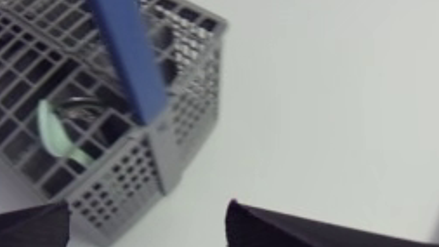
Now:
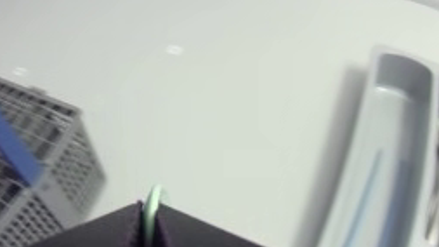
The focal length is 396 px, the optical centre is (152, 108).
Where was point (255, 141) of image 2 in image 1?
[401, 111]
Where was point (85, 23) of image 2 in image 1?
out of view
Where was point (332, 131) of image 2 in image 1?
out of view
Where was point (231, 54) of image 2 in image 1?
out of view
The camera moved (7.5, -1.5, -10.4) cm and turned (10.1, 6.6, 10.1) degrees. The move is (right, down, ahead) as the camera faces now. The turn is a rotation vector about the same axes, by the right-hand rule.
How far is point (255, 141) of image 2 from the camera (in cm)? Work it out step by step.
In image 1: (401, 111)
Lens distortion: too large to triangulate
Depth by eye ≈ 43.6 cm
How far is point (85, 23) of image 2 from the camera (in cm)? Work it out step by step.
In image 1: out of view, so can't triangulate
Depth by eye ≈ 62.6 cm
